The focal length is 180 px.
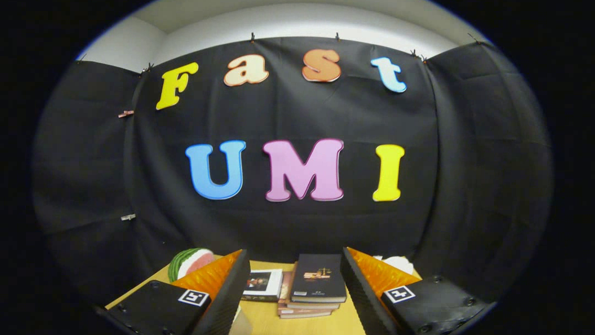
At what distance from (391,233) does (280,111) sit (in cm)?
96.2

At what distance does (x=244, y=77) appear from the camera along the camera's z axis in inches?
34.15

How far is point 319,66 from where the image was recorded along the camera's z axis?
0.853m

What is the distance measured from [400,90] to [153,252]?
1959 mm

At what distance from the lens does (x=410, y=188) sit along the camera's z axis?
2.807 ft

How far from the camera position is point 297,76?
2.799ft

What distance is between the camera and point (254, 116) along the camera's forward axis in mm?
869

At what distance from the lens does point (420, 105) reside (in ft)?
2.754

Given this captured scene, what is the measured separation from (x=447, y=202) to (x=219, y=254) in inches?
54.91

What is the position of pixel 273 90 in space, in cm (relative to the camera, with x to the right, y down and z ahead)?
(-12.2, -45.8, 86.1)

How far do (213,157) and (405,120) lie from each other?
106.0 cm

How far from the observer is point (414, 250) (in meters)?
0.876

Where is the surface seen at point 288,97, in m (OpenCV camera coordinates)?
(-0.045, -0.405, 0.852)

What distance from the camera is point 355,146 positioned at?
85.4 cm

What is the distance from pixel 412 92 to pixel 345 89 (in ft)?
1.417

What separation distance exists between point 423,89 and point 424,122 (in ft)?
0.871

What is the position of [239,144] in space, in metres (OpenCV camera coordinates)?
(-0.291, -0.139, 0.874)

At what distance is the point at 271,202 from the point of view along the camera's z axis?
2.882ft
